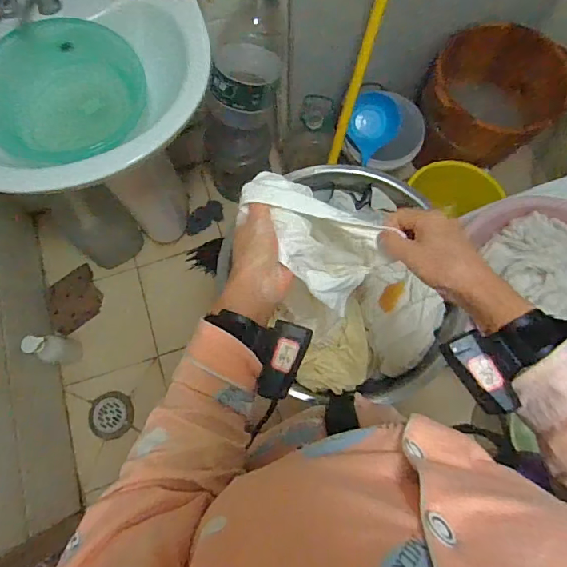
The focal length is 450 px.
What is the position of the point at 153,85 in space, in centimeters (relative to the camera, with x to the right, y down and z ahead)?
(-27.6, -42.3, 88.6)

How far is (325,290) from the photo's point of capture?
0.49m

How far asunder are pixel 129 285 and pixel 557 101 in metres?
1.47

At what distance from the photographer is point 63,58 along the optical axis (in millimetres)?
774

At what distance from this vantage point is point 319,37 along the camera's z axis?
119.0cm

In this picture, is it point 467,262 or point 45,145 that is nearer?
point 467,262

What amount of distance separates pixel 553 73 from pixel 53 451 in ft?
5.78

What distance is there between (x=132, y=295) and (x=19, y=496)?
0.67 m

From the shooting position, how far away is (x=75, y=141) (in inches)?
32.80

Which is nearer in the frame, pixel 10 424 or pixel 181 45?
pixel 181 45

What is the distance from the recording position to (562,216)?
100.1 cm

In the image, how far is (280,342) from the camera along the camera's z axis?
408mm

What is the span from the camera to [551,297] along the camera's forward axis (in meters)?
0.96

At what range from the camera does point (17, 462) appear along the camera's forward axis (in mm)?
1067

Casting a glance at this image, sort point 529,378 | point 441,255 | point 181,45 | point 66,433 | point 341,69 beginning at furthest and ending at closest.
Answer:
point 66,433 > point 341,69 > point 181,45 > point 441,255 > point 529,378

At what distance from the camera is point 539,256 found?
1022 mm

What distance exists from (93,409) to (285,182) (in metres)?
1.24

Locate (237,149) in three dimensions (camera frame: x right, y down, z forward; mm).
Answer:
(-150, -431, 1369)

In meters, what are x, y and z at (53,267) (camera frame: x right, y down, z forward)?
(-0.769, -0.060, 1.433)

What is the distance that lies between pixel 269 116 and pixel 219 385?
1.24 m

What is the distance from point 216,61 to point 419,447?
3.199ft

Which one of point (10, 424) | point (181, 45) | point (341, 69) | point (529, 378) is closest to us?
point (529, 378)

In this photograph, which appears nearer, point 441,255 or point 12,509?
point 441,255
